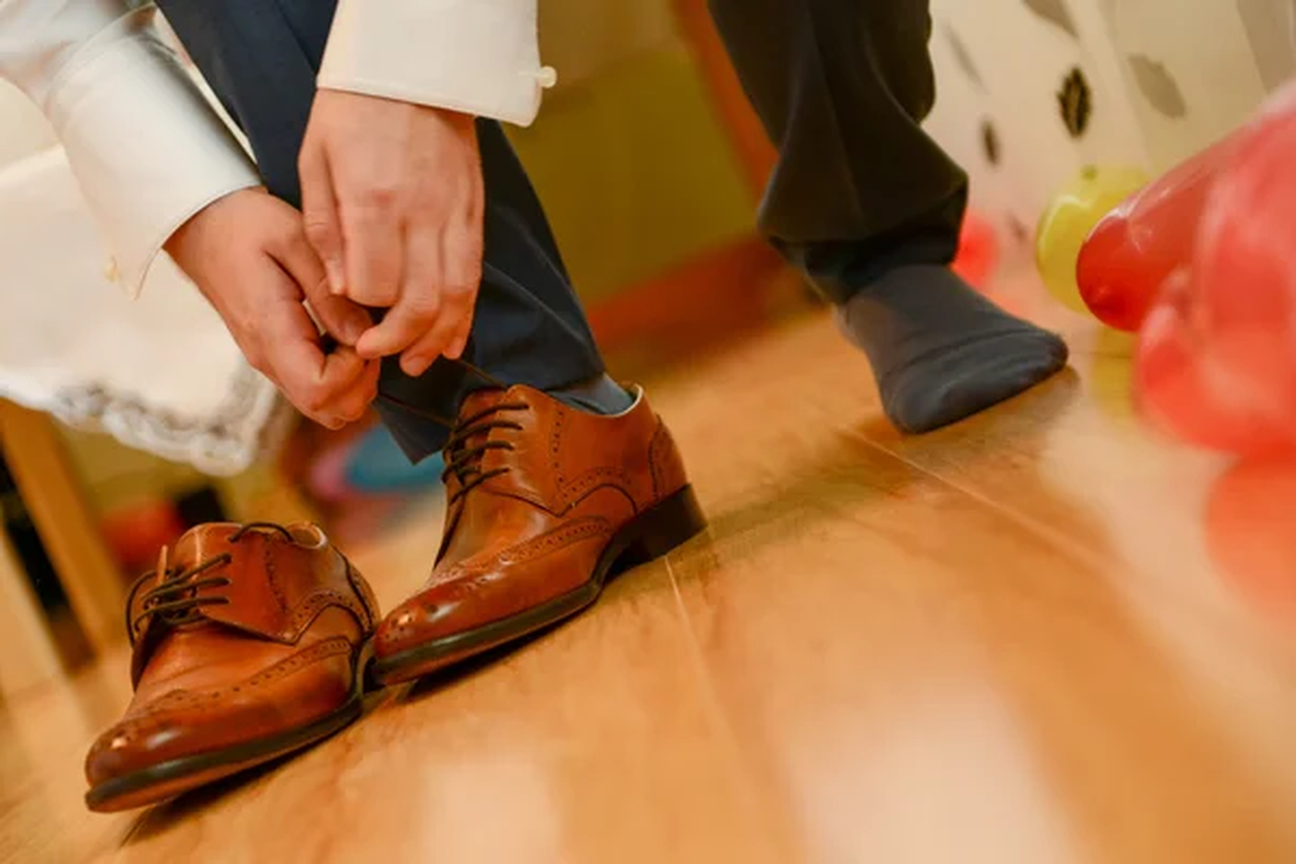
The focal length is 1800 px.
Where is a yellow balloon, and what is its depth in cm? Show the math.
Pixel: (1078, 225)
Edges: (1046, 286), (1111, 167)
Apparent size = √((1111 − 1046)² + (286 − 167)²) = 136 px
Physical size ≈ 12.3 cm
Distance from the camera = focal length × physical size / apparent size = 1800 × 12.3 / 136 = 162.8 cm
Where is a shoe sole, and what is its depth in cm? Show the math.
Pixel: (521, 625)
Edges: (383, 685), (698, 513)
Apparent size = √((698 − 383)² + (685 − 513)²) = 359 px
Physical size ≈ 25.7 cm
Distance from the camera = focal length × physical size / apparent size = 1800 × 25.7 / 359 = 128.9 cm
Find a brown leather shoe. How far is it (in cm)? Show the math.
Pixel: (534, 525)
Edges: (374, 668), (655, 417)
Apparent size = √((655 − 374)² + (668 − 417)²) = 377 px
Physical size ≈ 25.6 cm
Distance from the camera = focal length × physical size / apparent size = 1800 × 25.6 / 377 = 122.2 cm
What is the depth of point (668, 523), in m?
1.33
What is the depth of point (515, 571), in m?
1.19
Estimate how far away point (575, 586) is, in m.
1.22
